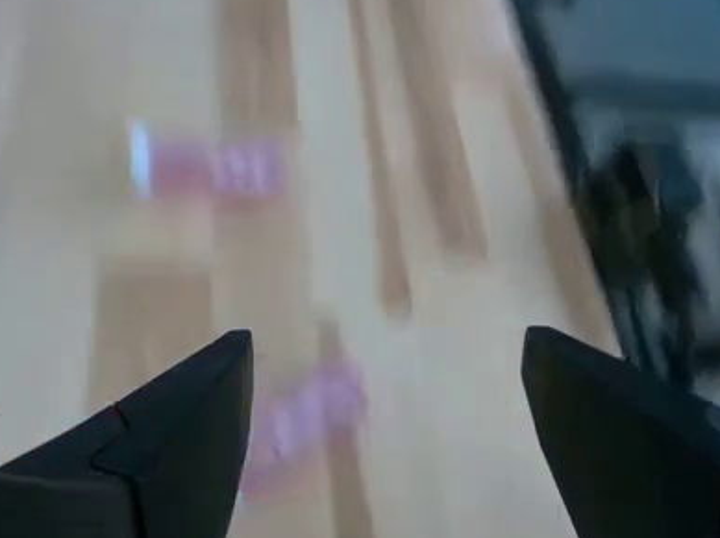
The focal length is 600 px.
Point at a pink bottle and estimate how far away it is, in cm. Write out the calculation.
Location: (189, 169)
Endpoints: (130, 158), (282, 165)
Span in the image = √((282 − 130)² + (165 − 158)²) = 152 px
Real span ≈ 7.1 cm
Depth = focal length × real span / span in the image = 600 × 7.1 / 152 = 28.0 cm
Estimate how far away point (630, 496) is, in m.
0.075
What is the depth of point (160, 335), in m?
0.245
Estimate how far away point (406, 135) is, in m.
0.316
